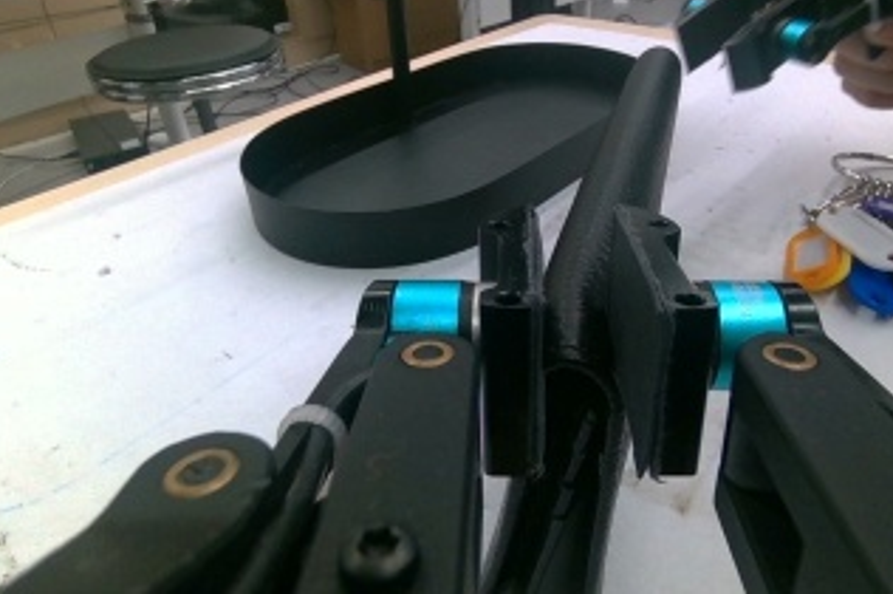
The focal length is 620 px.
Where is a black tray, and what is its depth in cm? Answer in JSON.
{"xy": [380, 173], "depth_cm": 36.6}
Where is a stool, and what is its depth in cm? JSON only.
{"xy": [182, 63], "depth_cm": 99.5}
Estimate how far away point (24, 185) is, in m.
1.787
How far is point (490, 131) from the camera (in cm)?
41.5
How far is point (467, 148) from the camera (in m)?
0.392
